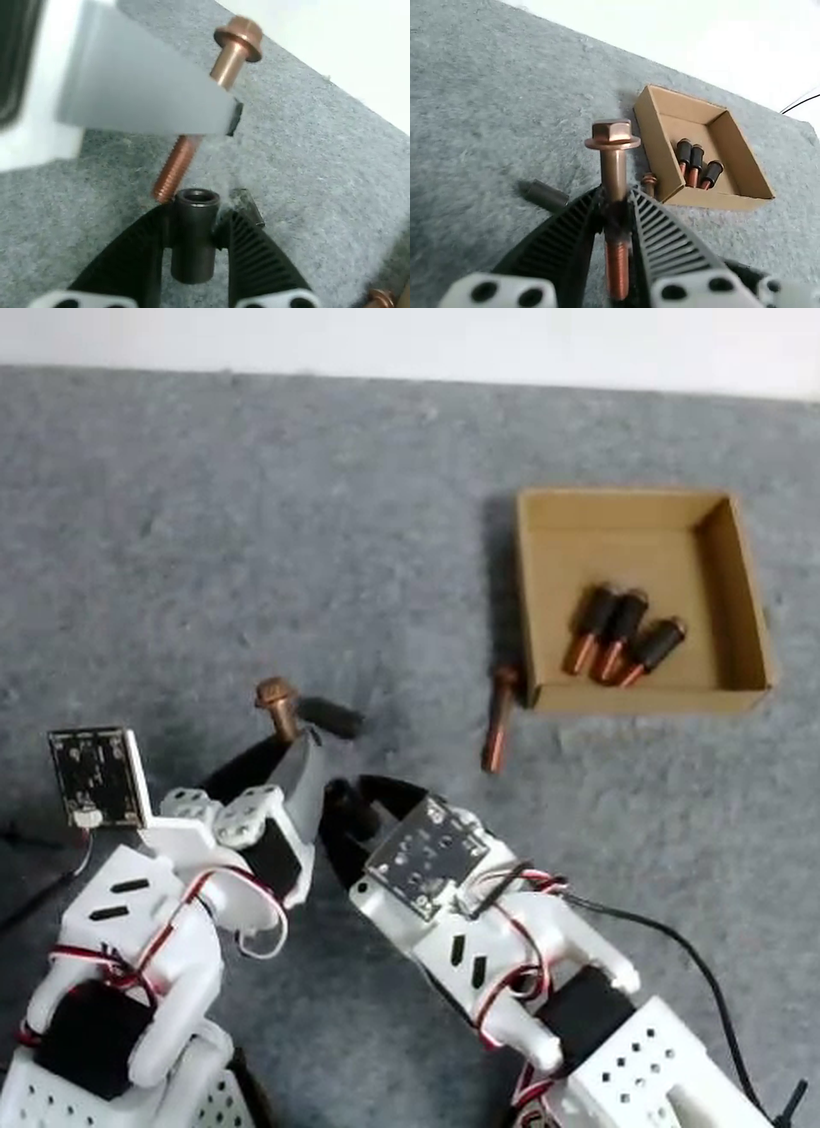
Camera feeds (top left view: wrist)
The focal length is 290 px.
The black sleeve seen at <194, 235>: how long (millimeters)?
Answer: about 38 mm
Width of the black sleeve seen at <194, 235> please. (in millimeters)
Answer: about 17 mm
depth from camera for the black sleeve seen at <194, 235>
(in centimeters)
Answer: about 11.2 cm
